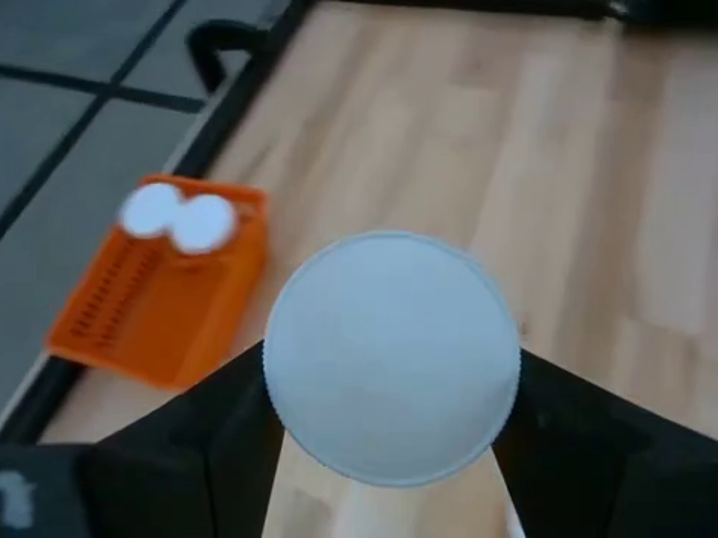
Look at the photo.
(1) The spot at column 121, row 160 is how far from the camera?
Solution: approximately 1.689 m
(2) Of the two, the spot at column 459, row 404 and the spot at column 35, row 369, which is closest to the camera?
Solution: the spot at column 459, row 404
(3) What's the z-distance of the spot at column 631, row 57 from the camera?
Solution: approximately 0.433 m
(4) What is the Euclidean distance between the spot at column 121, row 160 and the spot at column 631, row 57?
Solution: approximately 1.671 m
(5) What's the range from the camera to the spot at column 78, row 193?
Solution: approximately 1.646 m
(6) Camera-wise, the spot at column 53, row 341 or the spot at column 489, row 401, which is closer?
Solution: the spot at column 489, row 401
